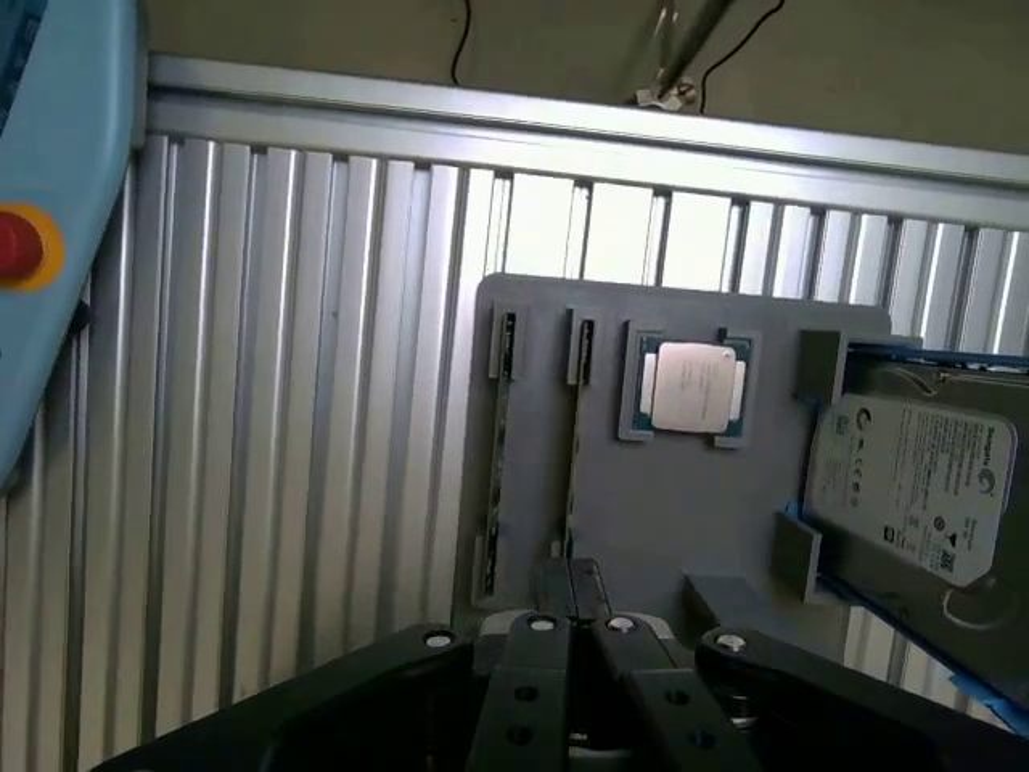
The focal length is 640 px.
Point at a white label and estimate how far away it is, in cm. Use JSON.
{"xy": [909, 475], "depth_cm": 24.2}
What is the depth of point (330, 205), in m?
0.314
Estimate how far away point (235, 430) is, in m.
0.322
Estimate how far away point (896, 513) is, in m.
0.247
